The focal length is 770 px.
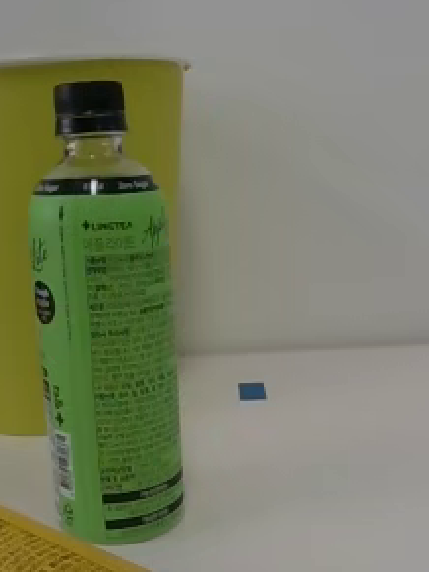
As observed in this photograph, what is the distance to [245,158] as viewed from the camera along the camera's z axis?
641 millimetres

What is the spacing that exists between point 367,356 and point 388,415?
138 mm

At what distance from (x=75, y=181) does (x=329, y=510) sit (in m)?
0.20

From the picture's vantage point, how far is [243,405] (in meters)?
0.54

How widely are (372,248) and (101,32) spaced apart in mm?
279

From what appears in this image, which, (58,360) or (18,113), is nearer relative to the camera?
(58,360)

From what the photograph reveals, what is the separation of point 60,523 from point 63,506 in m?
0.01

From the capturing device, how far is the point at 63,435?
0.34 m

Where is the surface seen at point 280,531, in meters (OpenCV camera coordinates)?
(0.032, 0.117, 0.362)

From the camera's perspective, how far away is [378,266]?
66.7 cm

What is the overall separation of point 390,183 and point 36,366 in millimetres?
336

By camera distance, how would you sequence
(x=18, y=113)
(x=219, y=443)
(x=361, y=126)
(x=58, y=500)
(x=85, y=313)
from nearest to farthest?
(x=85, y=313) < (x=58, y=500) < (x=18, y=113) < (x=219, y=443) < (x=361, y=126)

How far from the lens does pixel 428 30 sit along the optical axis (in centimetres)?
63.1

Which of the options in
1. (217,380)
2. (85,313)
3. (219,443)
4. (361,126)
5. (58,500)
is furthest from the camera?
(361,126)

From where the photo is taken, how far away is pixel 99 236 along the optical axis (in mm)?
321

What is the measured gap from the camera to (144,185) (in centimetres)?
33.3

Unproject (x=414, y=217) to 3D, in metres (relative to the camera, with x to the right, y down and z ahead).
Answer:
(0.163, -0.055, 0.661)

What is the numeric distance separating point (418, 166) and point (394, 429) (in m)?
0.25

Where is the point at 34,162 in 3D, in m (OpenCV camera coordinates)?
(-0.103, -0.070, 0.445)

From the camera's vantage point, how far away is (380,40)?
24.78 inches

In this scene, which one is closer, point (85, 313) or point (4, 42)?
point (85, 313)

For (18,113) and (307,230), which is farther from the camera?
(307,230)

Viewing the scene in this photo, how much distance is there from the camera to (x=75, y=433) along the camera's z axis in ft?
1.12
